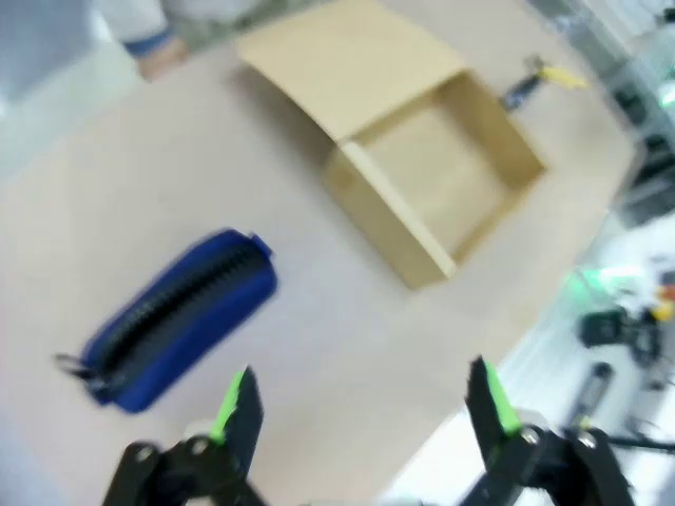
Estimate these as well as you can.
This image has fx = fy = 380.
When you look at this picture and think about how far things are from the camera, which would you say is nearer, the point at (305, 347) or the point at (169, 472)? the point at (169, 472)
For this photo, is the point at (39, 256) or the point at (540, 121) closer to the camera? the point at (39, 256)
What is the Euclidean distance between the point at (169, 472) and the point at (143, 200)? 15.3 inches
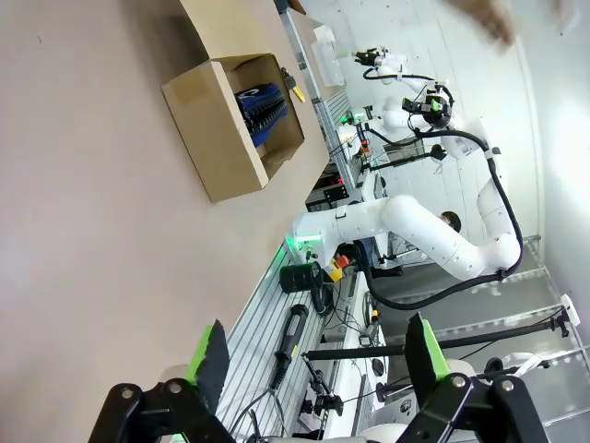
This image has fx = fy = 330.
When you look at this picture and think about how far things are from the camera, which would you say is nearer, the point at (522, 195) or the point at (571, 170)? the point at (571, 170)
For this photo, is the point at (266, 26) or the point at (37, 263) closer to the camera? the point at (37, 263)
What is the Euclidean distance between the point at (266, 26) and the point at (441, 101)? 22.0 inches
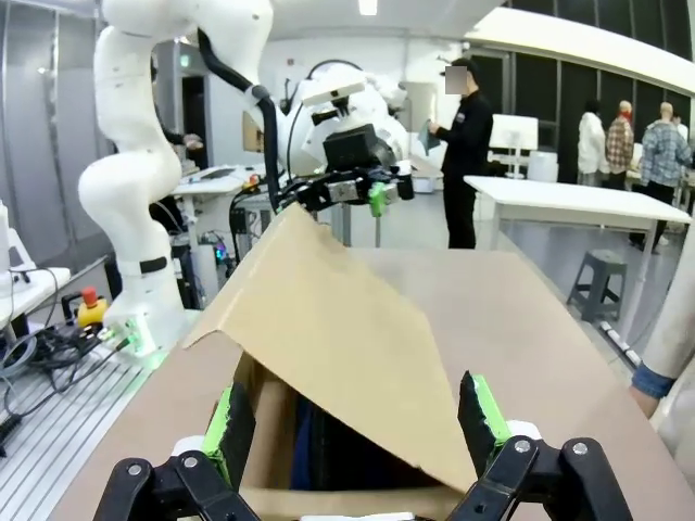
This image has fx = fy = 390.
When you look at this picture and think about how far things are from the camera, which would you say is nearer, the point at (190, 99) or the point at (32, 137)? the point at (32, 137)
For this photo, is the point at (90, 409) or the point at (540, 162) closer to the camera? the point at (90, 409)
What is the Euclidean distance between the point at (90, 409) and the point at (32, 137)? 130.3 inches
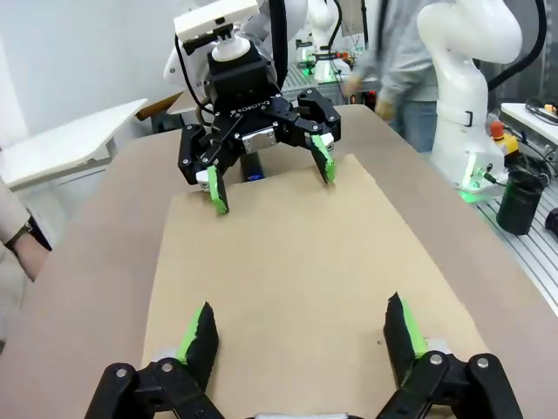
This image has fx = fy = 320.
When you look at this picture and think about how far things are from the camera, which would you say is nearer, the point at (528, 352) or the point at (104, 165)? the point at (528, 352)
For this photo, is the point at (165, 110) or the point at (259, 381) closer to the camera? the point at (259, 381)
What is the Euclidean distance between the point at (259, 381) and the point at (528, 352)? 9.3 inches
